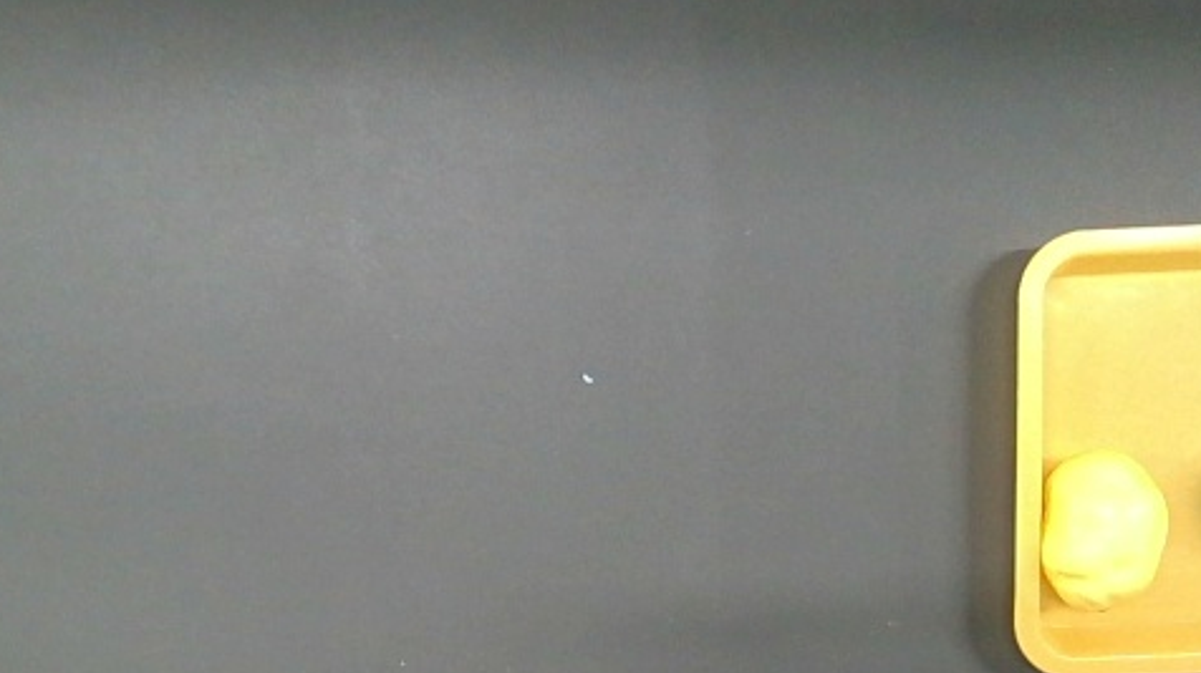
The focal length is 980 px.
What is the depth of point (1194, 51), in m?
0.564
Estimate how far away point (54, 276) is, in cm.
59.9
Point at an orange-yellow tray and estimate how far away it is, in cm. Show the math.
Position in the image: (1171, 344)
Edge pixels: (1184, 228), (1184, 671)
Apparent span = 671 - 228 = 443 px
True span ~ 26.1 cm
Depth = focal length * true span / apparent span = 980 * 26.1 / 443 = 57.7 cm
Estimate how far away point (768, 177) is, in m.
0.580
